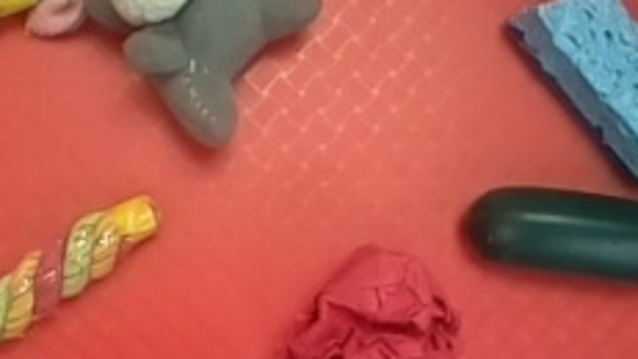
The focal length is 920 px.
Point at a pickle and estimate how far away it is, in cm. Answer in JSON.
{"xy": [581, 236], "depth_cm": 28.0}
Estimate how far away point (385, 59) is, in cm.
29.8
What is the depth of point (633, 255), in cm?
28.0
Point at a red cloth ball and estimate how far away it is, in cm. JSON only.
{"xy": [379, 338], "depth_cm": 25.9}
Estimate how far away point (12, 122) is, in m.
0.291
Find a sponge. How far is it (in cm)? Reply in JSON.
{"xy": [622, 75], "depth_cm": 28.7}
